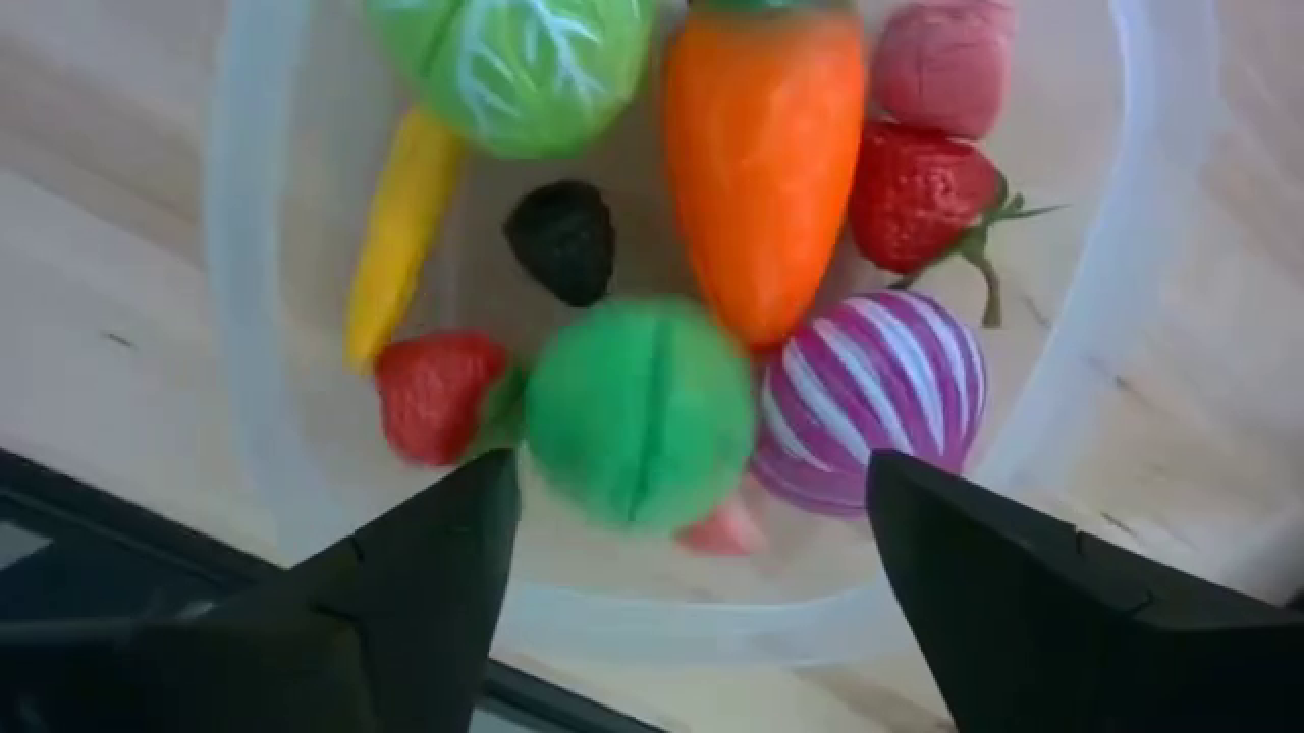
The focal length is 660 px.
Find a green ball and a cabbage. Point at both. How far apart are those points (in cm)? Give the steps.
Green ball: pixel (638, 414), depth ~ 12.8 cm
Cabbage: pixel (520, 60), depth ~ 11.2 cm
Difference across the image ~ 6.5 cm
Depth difference = 12.8 - 11.2 = 1.6 cm
Straight-line distance = sqrt(difference across the image**2 + depth difference**2) = sqrt(6.5**2 + 1.6**2) = 6.7 cm
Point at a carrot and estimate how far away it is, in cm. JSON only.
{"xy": [758, 153], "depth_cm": 12.7}
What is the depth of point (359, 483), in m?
0.197
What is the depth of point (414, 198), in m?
0.128
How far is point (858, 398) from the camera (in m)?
0.141
